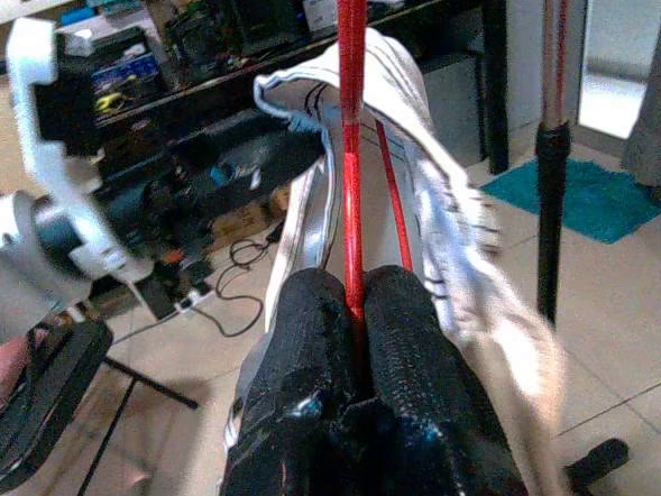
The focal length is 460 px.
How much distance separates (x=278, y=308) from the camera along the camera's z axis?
82mm

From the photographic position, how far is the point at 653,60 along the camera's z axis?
3.429 feet

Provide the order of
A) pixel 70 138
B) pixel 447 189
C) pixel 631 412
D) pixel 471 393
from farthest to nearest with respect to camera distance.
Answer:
pixel 631 412
pixel 70 138
pixel 447 189
pixel 471 393

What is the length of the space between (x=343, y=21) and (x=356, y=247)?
42mm

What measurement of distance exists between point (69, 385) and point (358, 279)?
1.00 metres

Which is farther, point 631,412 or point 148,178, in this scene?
point 631,412

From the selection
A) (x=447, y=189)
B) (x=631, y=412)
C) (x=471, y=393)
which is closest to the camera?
(x=471, y=393)

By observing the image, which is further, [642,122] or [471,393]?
[642,122]

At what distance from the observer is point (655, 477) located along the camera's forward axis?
2.638ft

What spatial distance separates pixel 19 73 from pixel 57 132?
0.02 metres

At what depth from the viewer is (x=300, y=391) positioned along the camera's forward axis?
0.06 m

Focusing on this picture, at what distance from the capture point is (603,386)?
914 millimetres

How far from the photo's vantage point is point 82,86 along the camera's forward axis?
6.63 inches

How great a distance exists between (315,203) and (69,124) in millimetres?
106

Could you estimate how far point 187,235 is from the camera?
213 millimetres

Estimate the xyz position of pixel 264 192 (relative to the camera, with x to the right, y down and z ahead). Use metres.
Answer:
(-0.032, -0.027, 0.219)

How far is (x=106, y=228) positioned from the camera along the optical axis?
19.9 cm

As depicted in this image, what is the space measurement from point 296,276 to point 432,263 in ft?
0.22

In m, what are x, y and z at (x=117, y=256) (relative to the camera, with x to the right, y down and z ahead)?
(-0.096, 0.004, 0.203)

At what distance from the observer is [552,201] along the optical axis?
50.5 cm

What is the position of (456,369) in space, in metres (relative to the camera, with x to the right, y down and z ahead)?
(0.018, 0.017, 0.065)

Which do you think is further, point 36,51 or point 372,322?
point 36,51

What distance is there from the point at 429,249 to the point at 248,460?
100mm
